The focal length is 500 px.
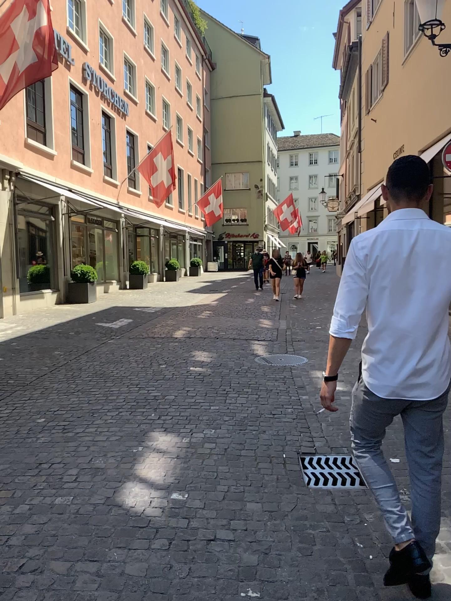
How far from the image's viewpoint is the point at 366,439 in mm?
2074

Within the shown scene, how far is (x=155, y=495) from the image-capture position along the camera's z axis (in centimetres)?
287

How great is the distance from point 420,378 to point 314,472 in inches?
62.2

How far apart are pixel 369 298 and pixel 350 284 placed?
3.8 inches

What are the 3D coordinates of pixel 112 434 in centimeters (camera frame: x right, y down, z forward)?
(-88, 105, 387)

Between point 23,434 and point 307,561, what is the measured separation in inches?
101

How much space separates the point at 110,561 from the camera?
2242mm

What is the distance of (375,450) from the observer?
2078mm

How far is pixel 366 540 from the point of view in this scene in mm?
2439

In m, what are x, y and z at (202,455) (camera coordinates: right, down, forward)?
(-0.17, 1.08, 3.46)

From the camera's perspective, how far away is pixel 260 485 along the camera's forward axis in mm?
3012

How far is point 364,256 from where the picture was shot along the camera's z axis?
1891 millimetres

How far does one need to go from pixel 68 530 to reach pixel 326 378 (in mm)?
1518

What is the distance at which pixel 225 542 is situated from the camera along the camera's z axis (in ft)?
7.87

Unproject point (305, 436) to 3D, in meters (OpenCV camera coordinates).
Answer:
(0.61, 1.06, 3.87)

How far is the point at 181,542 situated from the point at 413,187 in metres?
1.90

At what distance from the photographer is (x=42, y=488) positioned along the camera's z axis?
2.99 metres
